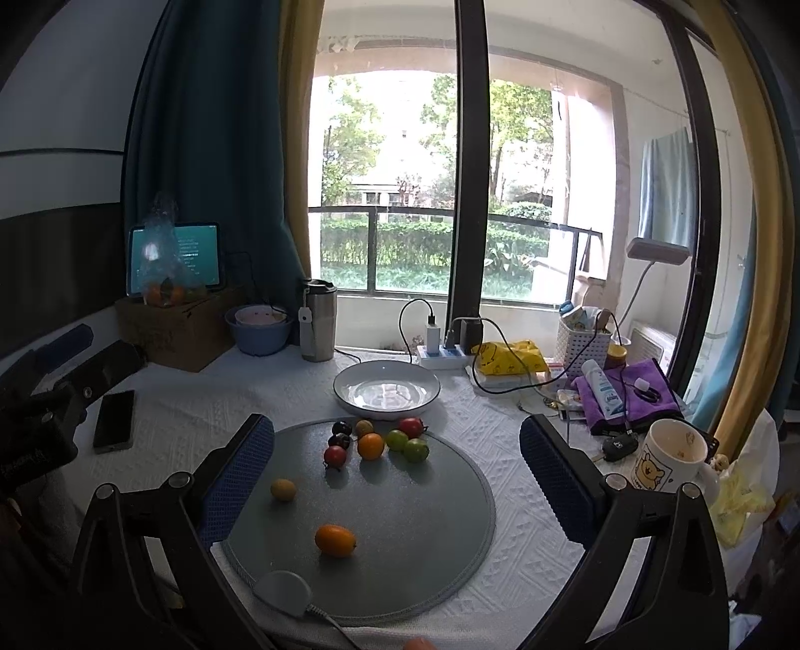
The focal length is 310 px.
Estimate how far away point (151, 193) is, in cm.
55.2
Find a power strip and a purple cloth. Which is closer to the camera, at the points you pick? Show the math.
Power strip: at (451, 357), depth ≈ 62.3 cm
Purple cloth: at (643, 414), depth ≈ 35.9 cm
Depths: 35.9 < 62.3
Closer: purple cloth
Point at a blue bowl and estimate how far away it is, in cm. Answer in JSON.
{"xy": [254, 339], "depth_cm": 59.3}
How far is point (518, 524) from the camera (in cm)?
26.1
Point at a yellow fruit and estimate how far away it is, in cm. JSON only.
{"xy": [334, 540], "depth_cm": 21.8}
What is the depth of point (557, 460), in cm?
7.9
